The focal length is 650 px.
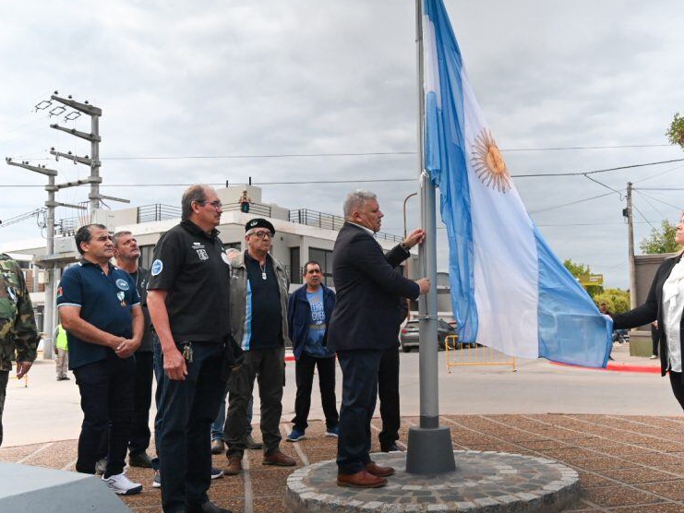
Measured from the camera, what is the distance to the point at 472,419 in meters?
7.72

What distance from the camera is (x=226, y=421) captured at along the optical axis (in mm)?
5521

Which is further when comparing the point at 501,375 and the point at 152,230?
the point at 152,230

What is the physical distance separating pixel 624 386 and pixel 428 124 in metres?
9.65

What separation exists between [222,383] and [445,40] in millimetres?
2969

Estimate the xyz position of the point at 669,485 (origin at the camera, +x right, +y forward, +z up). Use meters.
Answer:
(2.25, 4.27, -1.57)

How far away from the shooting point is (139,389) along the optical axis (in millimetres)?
5533

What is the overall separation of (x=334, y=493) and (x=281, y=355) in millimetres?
1896

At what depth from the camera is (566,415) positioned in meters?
7.91

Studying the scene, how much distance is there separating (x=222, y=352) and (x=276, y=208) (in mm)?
32181

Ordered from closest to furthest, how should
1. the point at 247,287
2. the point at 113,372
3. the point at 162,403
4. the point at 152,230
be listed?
the point at 162,403 → the point at 113,372 → the point at 247,287 → the point at 152,230

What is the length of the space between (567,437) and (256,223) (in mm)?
3696

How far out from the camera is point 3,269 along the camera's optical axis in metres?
4.89

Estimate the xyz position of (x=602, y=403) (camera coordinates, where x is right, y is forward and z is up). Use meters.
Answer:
(3.91, 9.43, -2.21)

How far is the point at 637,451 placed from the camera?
5.47m

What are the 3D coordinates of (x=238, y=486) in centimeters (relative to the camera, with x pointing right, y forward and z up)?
(-75, 473, -168)

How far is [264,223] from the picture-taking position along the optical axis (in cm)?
578

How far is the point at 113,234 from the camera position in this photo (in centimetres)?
639

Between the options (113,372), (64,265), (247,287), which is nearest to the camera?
(113,372)

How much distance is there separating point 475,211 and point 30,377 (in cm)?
1689

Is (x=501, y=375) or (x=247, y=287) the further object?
(x=501, y=375)

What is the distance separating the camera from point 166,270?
3.84 meters

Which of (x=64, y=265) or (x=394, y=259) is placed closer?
(x=394, y=259)
